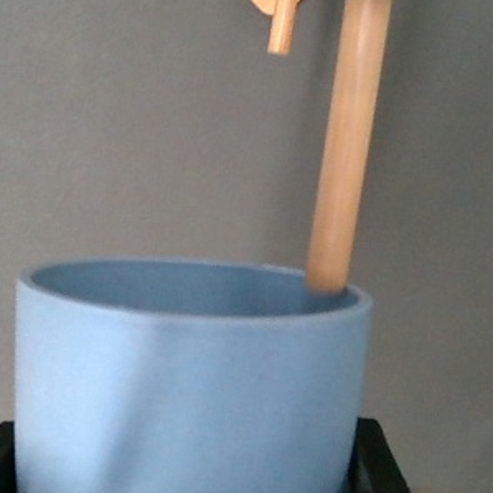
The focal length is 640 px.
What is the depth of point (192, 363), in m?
0.105
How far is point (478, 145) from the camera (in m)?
0.498
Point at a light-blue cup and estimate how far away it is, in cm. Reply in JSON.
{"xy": [188, 389], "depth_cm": 10.6}
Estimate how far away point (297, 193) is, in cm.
52.8
